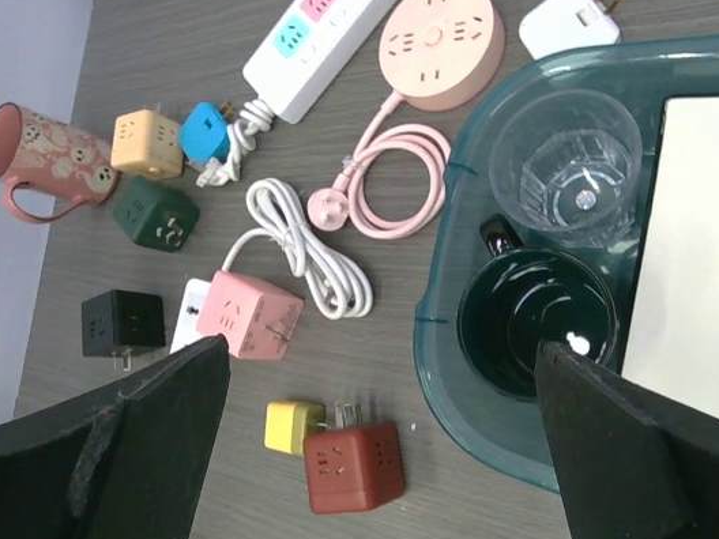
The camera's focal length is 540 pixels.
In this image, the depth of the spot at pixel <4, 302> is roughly 774 mm.
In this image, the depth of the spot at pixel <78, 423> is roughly 85 mm.
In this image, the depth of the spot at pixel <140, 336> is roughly 563 mm.
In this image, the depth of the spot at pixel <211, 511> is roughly 512 mm.
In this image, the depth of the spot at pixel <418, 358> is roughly 329 mm.
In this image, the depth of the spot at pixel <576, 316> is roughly 342 mm.
